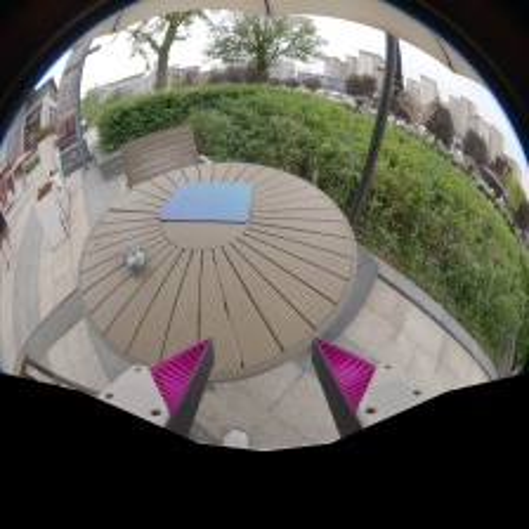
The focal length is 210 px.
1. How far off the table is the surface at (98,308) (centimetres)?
Its height is 0.0 centimeters.
